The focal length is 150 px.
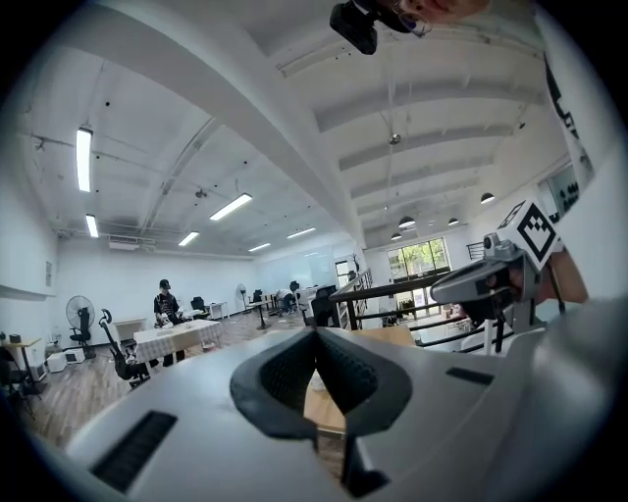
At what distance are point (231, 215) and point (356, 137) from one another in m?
4.41

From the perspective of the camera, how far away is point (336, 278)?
6.11m

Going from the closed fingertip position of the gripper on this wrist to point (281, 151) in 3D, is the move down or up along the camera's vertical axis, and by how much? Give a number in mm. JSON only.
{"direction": "up", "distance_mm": 850}

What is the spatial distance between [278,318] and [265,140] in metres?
5.28

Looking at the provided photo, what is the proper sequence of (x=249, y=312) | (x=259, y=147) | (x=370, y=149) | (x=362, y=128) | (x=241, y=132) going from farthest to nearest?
1. (x=249, y=312)
2. (x=370, y=149)
3. (x=362, y=128)
4. (x=259, y=147)
5. (x=241, y=132)

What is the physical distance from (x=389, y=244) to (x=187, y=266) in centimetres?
867.8

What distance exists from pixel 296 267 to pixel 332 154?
15.713 feet

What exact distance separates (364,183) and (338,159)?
1.58 metres

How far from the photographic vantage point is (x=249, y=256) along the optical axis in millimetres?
7149

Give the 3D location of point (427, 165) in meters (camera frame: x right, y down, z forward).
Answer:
(3.701, -2.864, 3.694)

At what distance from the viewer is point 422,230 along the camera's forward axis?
5967 mm

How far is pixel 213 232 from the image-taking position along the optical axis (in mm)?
5419

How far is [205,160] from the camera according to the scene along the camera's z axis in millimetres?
2291

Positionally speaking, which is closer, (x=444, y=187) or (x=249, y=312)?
(x=444, y=187)

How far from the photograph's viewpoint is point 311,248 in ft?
21.71

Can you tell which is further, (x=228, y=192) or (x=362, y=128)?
(x=228, y=192)

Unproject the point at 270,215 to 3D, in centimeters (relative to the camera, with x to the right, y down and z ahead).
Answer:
(-162.5, -143.1, 537.6)

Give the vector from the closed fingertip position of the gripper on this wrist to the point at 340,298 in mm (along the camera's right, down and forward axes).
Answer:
(242, 376, 1236)

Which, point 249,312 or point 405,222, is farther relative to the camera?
point 249,312

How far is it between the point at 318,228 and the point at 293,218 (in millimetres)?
1241

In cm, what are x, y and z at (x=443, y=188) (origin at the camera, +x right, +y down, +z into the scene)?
(522.4, -260.1, 456.7)

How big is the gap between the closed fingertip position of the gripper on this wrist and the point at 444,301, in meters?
0.17

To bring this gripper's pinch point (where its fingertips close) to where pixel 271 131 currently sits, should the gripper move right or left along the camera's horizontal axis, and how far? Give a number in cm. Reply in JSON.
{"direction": "left", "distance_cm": 29.2}

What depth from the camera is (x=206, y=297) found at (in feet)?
17.11

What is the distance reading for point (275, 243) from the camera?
7.21 meters

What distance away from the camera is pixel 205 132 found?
5.298ft

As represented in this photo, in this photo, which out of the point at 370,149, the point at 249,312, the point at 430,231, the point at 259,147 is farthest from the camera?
the point at 249,312
